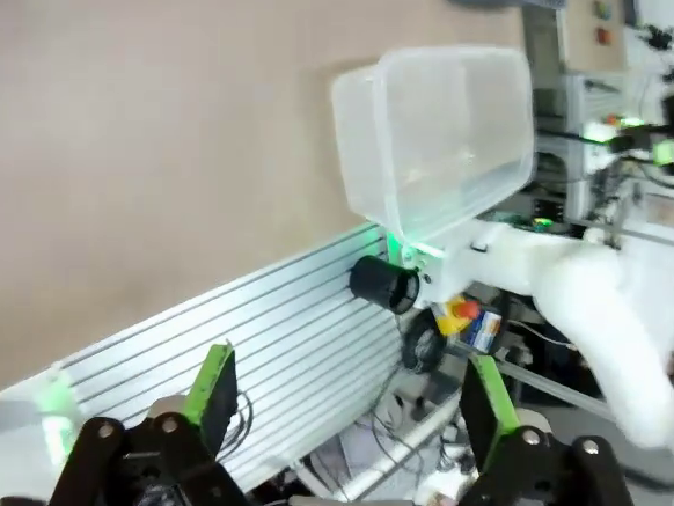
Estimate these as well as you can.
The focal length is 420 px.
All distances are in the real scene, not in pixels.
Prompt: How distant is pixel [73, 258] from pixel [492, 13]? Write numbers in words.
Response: Seventy-five centimetres

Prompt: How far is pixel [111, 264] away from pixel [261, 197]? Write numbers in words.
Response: Seventeen centimetres

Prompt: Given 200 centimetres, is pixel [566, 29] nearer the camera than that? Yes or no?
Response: Yes

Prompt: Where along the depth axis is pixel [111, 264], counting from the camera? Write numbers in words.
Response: Thirty-five centimetres

